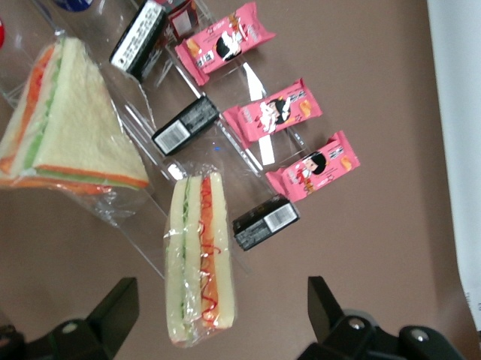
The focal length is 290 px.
camera depth of the sandwich at (199, 259): 235 millimeters
the sandwich at (199, 259) lateral side: Left
